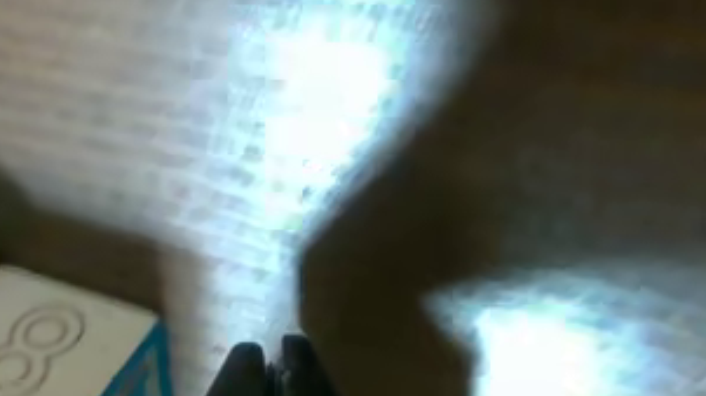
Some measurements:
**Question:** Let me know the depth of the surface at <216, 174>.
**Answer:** 9.6 cm.

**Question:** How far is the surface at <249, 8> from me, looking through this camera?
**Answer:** 8.2 cm.

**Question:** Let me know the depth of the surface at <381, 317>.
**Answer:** 10.0 cm.

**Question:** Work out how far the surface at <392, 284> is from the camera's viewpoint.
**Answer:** 9.7 cm.

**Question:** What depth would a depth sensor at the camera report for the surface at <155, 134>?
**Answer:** 9.6 cm.

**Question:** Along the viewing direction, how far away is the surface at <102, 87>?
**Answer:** 9.4 cm.

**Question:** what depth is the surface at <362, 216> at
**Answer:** 9.3 cm.

